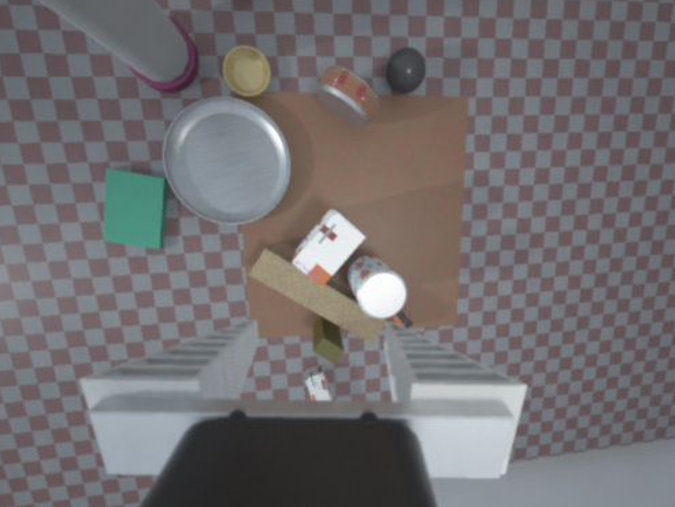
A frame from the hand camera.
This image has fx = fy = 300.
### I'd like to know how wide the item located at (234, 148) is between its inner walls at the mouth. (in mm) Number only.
171

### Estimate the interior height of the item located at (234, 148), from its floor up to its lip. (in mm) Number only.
14

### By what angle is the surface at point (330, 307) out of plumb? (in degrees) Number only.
90

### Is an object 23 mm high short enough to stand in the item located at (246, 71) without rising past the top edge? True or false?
false

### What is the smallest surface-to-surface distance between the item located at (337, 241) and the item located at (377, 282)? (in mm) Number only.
36

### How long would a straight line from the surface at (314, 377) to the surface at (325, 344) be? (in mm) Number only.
114

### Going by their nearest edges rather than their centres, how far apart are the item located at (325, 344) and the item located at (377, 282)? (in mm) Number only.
66

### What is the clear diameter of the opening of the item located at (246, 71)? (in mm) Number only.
58

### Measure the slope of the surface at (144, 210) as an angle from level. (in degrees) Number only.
0

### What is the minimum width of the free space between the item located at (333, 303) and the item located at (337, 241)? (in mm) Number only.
8

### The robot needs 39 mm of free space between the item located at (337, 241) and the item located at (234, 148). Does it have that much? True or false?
true

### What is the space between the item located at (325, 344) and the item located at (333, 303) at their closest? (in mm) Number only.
12

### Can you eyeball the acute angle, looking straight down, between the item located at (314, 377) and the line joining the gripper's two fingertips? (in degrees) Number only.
73

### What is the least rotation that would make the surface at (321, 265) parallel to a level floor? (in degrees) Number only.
0

